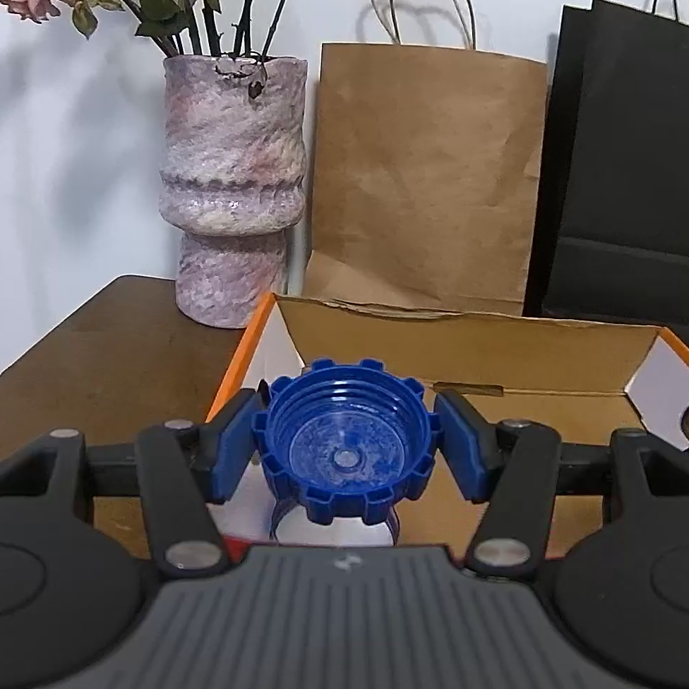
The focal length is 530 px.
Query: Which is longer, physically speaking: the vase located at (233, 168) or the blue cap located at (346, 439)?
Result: the vase
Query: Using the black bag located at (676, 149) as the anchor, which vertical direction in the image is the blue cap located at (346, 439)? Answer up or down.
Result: down
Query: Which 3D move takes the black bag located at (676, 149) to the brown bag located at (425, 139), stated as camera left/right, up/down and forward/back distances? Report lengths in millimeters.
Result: 208 mm left, 12 mm up, 74 mm forward
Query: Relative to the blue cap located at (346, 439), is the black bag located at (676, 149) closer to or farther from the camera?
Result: farther
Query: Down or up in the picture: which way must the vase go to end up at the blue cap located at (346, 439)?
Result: down
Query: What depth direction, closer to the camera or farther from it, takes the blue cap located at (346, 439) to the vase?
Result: farther
